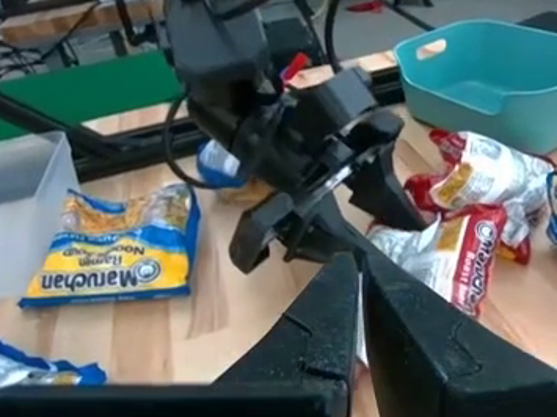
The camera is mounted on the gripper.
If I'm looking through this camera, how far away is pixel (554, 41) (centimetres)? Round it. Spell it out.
fifty-one centimetres
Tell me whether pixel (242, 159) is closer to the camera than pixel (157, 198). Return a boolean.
true
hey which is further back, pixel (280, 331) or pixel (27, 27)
pixel (27, 27)
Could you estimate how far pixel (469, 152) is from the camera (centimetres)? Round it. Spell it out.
thirty-eight centimetres
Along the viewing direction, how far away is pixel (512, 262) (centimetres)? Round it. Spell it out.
thirty-seven centimetres
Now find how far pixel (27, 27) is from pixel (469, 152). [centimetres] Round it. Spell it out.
one hundred forty-seven centimetres
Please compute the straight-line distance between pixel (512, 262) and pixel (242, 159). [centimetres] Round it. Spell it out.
twenty-one centimetres
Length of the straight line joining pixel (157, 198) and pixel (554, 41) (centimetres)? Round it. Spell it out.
forty-three centimetres
